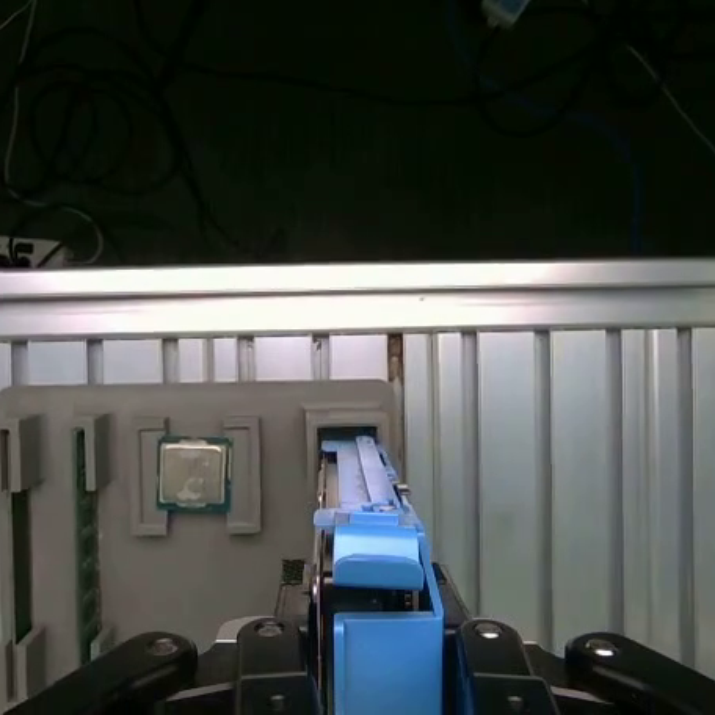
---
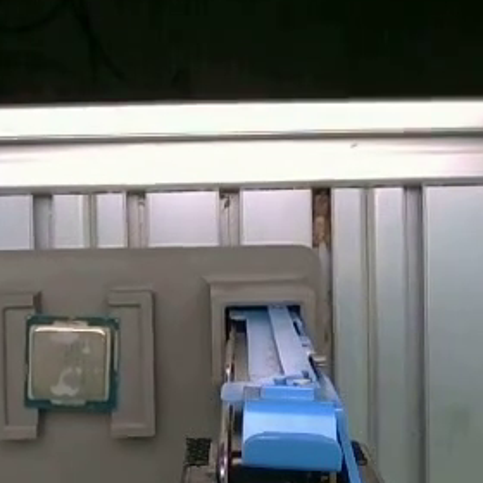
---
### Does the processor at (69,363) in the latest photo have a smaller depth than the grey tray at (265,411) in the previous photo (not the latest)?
yes

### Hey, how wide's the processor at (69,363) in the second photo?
approximately 3.6 cm

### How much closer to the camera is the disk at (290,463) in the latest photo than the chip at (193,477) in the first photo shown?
18.3 cm

